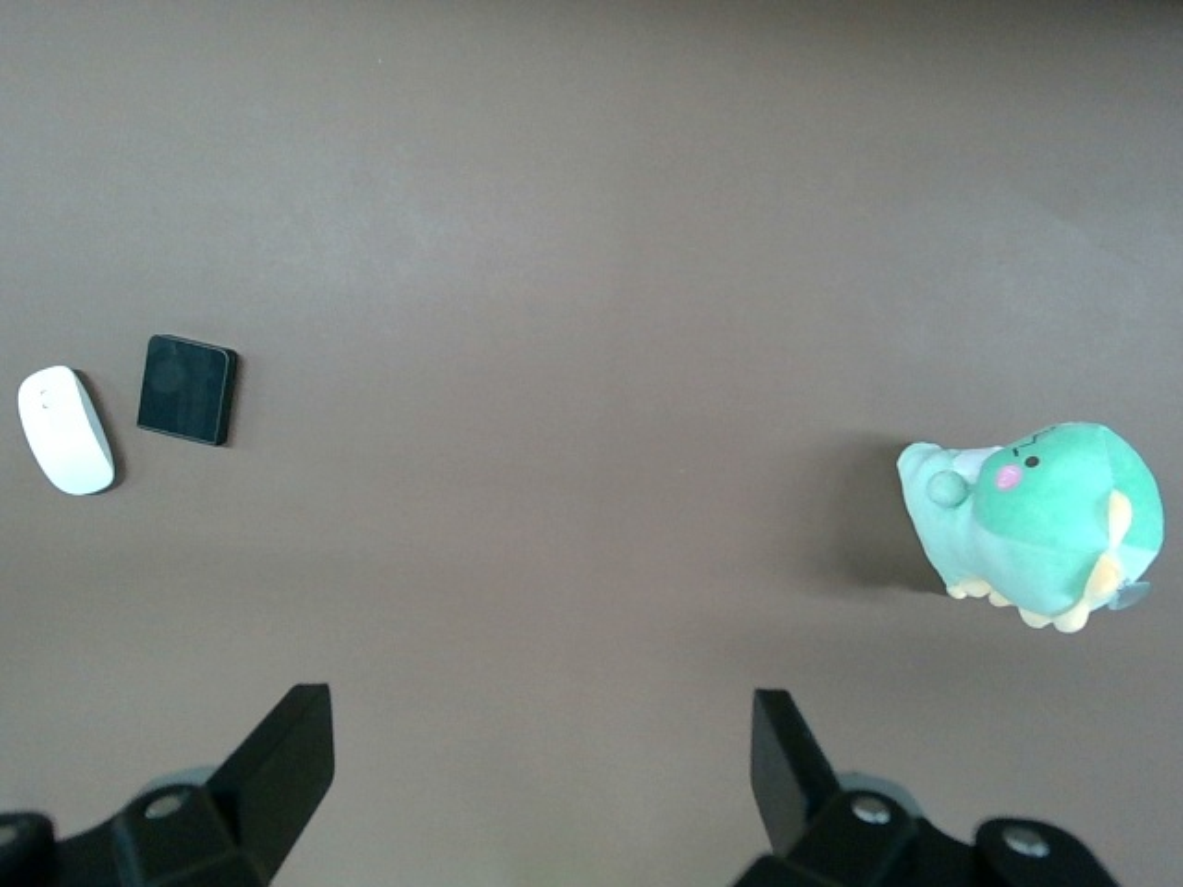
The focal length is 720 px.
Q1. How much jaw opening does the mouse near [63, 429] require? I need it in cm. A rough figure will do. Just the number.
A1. 6

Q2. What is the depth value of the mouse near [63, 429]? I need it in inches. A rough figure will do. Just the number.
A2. 24

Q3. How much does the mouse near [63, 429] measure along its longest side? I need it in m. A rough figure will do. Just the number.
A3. 0.11

